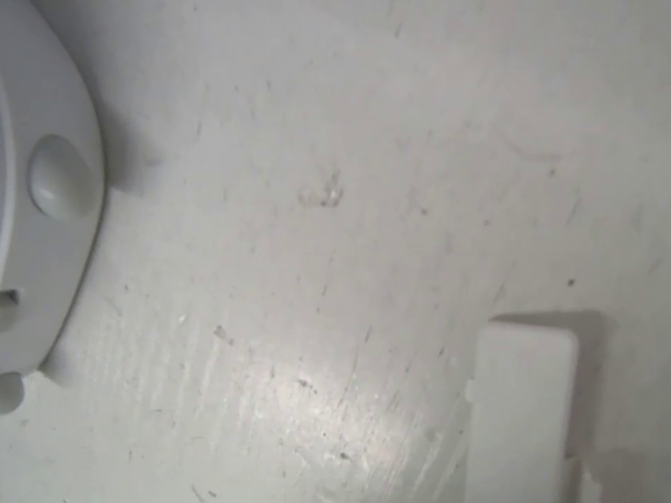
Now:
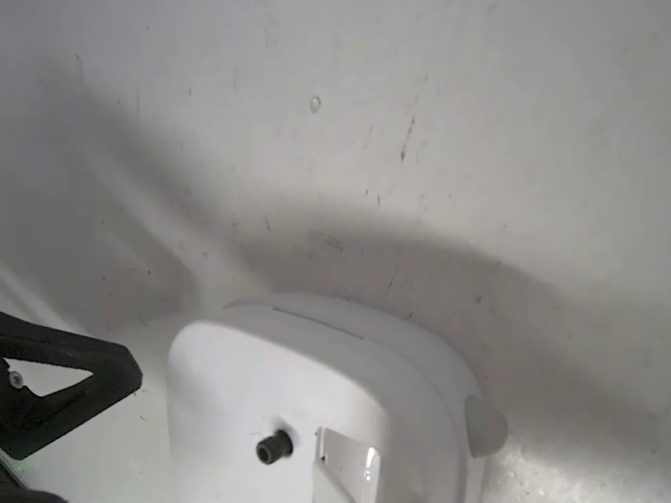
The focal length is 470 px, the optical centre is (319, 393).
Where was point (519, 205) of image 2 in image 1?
out of view
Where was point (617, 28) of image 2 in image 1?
out of view
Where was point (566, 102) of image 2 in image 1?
out of view
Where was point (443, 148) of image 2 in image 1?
out of view
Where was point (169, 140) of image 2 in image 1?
out of view
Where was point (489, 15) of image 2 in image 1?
out of view
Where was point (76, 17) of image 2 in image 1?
out of view
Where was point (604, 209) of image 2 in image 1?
out of view
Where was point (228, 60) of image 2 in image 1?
out of view
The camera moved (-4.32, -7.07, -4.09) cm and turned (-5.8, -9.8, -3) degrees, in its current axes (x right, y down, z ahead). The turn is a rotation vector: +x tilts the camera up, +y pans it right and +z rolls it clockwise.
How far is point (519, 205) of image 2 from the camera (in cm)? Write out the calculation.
Match in image 1: out of view, so can't triangulate
Depth by eye ≈ 10.5 cm
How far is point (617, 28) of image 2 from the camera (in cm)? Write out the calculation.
Match in image 1: out of view, so can't triangulate
Depth by eye ≈ 8.7 cm
